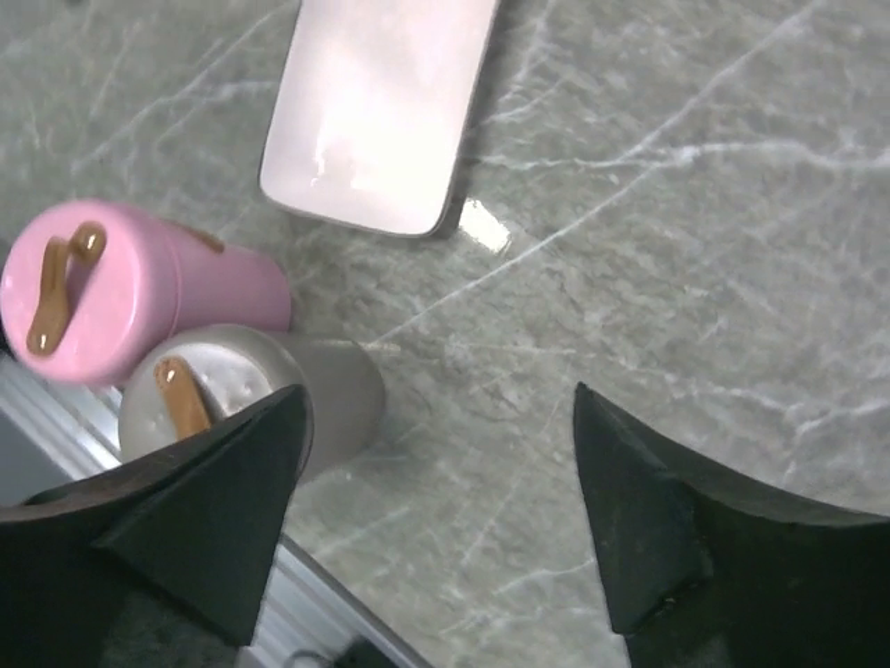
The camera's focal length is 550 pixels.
Estimate depth: the lunch box at (238,394).
[a] 11.5 cm
[b] 18.1 cm
[c] 28.5 cm
=> [c] 28.5 cm
Is the gripper currently to the right of the lunch box at (238,394), so that it must move left?
[a] Yes
[b] No
=> [a] Yes
